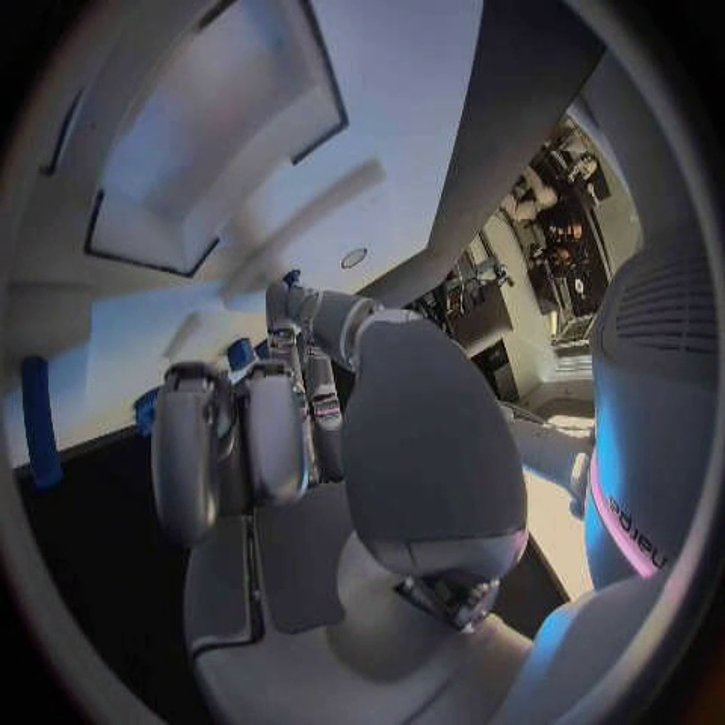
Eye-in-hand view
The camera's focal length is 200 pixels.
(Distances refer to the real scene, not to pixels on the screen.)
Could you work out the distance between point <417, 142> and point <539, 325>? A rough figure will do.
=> 347 centimeters.
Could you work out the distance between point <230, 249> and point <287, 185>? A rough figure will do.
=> 4 centimeters.
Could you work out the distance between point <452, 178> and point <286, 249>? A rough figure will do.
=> 12 centimeters.
